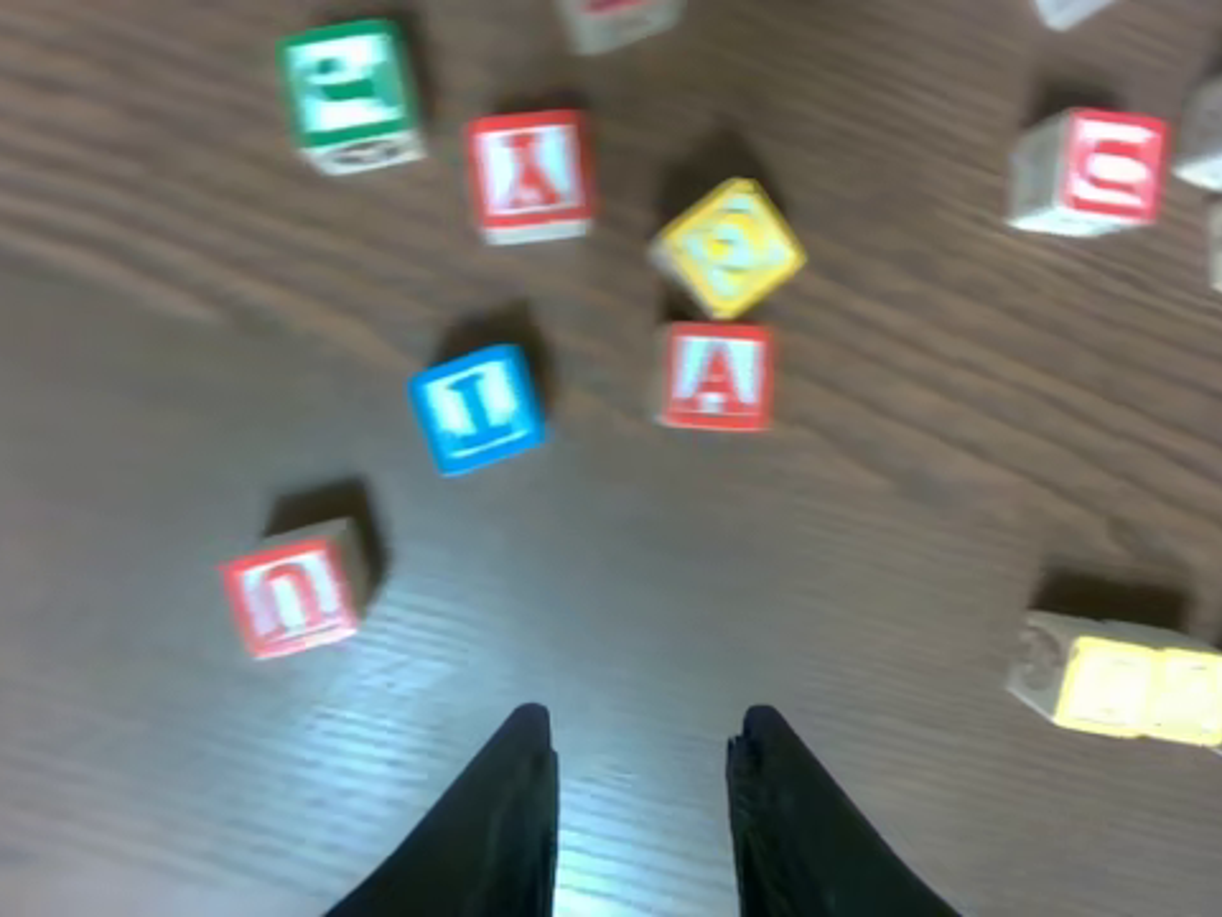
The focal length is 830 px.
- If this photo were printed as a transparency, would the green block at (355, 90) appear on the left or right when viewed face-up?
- Left
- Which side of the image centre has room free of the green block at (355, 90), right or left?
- Right
